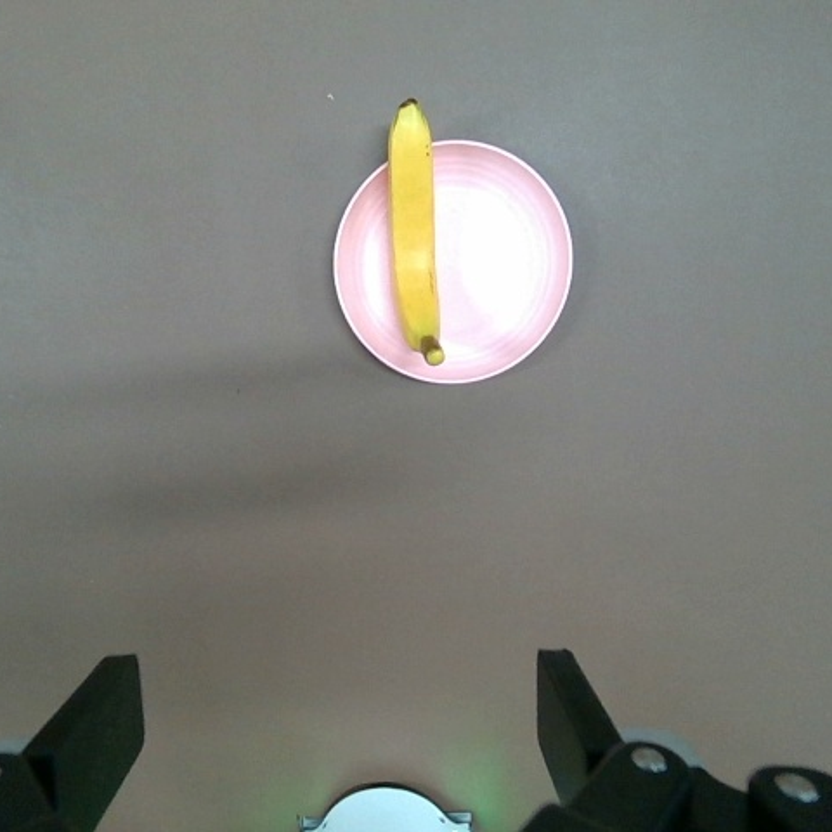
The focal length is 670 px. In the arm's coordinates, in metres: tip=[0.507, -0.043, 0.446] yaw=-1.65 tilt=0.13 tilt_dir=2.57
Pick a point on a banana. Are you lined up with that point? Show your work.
Banana: at (408, 139)
Where the gripper would land: (396, 373)
Gap right in the picture ≈ 0.012 m
Gap up in the picture ≈ 0.185 m
Picture right, in the arm's axes = (cos(yaw), sin(yaw)) = (cos(-1.65), sin(-1.65)) = (-0.079, -0.997)
Picture up, in the arm's axes = (-sin(yaw), cos(yaw)) = (0.997, -0.079)
Move = gap right × picture right + gap up × picture up = 0.012 × (-0.079, -0.997) + 0.185 × (0.997, -0.079) = (0.183, -0.027) m
Goal = tip + move = (0.507, -0.043) + (0.183, -0.027) = (0.690, -0.070) m
Length of the move = √(0.183² + (-0.027)²) = 0.185 m
Lined up (within 0.02 m)? 0.185 ≥ 0.02, so no
